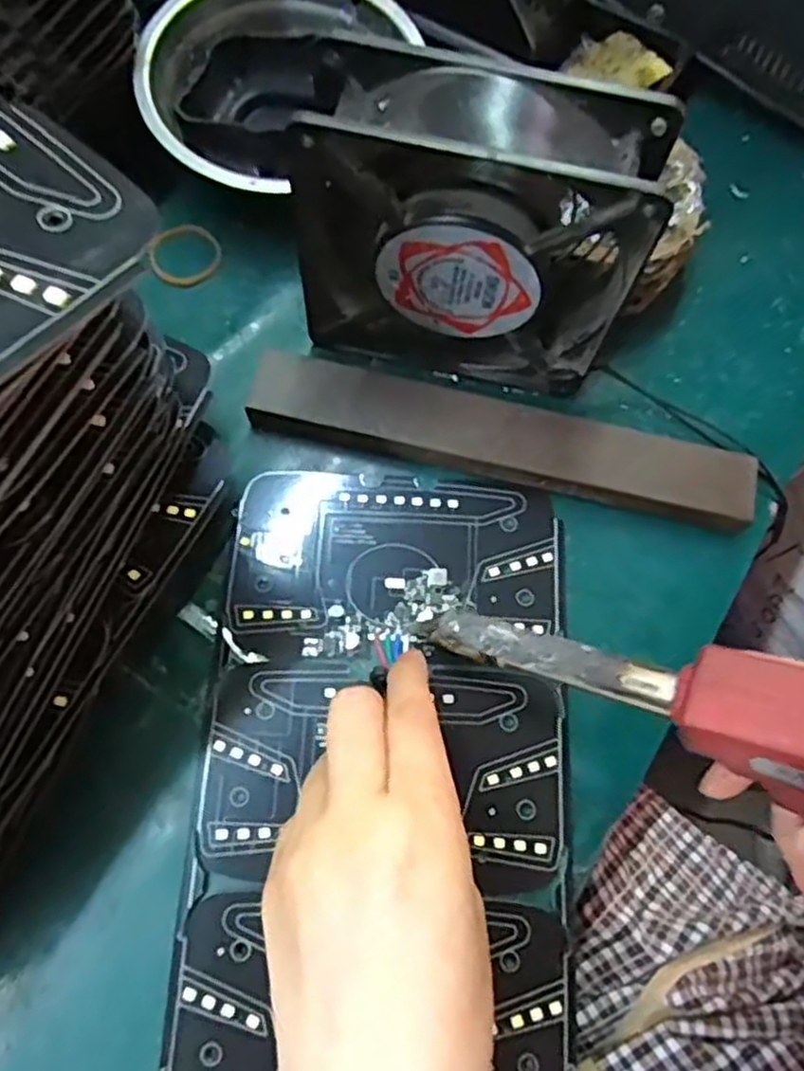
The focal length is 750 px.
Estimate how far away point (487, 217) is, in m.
0.260
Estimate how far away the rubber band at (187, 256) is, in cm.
34.5
